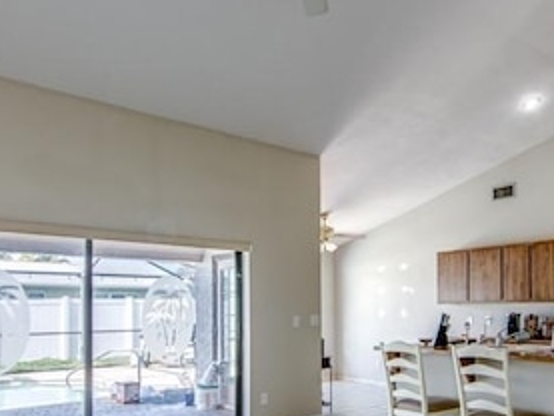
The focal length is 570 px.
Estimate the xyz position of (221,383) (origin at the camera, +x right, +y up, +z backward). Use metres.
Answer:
(-0.59, -1.92, -6.06)

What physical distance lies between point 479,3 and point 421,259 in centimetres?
515

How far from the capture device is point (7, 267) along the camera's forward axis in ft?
15.8

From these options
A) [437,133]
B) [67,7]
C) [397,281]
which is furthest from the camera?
[397,281]

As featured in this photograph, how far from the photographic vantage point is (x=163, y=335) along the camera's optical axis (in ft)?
18.7

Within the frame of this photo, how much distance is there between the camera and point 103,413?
5776 mm

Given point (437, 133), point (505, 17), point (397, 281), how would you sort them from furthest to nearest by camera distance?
1. point (397, 281)
2. point (437, 133)
3. point (505, 17)

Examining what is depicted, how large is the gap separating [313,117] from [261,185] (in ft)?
2.97

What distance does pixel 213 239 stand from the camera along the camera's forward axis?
5731 mm

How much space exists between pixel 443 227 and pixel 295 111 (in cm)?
418

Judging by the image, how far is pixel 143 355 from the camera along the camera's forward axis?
5.62m

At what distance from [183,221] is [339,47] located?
7.01 feet

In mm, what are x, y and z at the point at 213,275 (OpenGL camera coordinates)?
(-663, -748, -6178)

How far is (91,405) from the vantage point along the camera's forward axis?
482cm

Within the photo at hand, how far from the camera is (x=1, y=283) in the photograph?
15.6 feet

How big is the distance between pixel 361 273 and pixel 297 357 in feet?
14.3

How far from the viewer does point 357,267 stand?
10.3 metres

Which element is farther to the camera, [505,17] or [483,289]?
[483,289]

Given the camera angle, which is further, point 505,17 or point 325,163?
point 325,163

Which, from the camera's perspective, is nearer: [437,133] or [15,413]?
[15,413]

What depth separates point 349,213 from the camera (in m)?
9.18

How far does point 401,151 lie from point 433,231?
2.30m

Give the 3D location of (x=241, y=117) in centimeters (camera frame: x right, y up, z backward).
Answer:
(-31, 84, -575)
